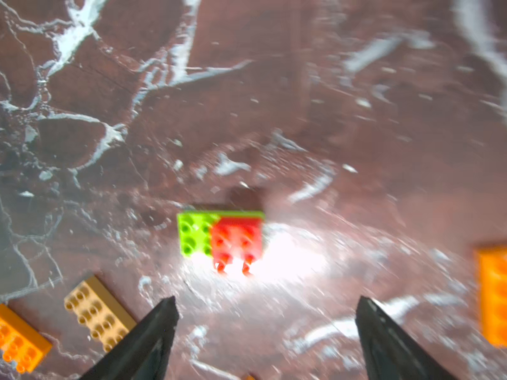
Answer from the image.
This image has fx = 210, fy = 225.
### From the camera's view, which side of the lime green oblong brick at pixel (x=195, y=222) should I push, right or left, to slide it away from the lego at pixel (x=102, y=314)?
left

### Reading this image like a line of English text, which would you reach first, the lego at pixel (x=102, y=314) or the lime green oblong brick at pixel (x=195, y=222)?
the lego

